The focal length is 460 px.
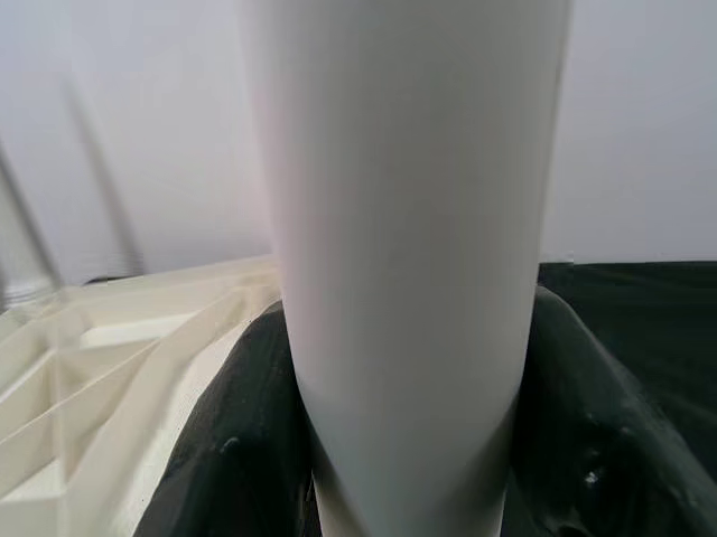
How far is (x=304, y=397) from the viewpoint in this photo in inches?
2.51

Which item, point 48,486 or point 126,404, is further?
point 126,404

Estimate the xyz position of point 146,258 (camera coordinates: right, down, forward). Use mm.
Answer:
(-293, -5, 620)

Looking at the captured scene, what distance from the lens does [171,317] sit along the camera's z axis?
0.489m

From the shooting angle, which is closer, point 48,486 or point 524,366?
point 524,366

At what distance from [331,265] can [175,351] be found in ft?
1.237

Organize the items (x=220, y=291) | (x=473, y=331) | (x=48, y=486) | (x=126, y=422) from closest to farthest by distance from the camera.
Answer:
(x=473, y=331), (x=48, y=486), (x=126, y=422), (x=220, y=291)

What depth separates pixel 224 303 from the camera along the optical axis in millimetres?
489

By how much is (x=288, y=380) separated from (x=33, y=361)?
50.7 centimetres

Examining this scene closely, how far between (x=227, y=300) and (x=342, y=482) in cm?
45.1

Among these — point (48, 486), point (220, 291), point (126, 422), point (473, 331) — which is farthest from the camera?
point (220, 291)

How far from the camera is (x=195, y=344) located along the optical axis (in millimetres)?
411

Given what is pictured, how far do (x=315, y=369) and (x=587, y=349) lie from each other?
0.037 m

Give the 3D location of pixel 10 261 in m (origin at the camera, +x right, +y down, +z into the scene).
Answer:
(-0.401, -0.002, 0.518)

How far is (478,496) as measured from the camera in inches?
2.56

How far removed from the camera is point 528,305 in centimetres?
6.0

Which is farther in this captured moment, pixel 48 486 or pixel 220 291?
pixel 220 291

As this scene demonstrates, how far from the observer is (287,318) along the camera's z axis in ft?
0.206

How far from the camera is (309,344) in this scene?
0.060 m

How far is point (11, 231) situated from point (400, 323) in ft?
2.001

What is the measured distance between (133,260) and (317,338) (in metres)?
0.644

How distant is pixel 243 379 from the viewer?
0.060 m

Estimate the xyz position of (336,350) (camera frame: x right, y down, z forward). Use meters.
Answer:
(-0.003, 0.011, 0.057)
